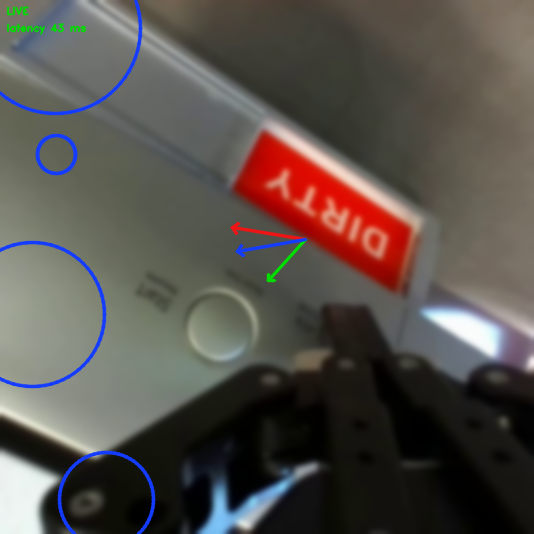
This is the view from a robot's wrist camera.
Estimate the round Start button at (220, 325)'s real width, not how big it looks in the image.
0.9 inches.
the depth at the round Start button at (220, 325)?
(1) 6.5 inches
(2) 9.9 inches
1
